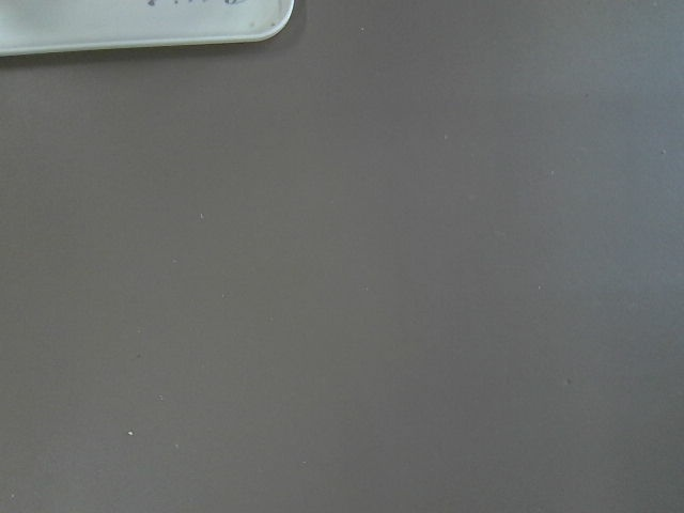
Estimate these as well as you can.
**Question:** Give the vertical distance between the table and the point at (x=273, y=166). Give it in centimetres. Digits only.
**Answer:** 0.0

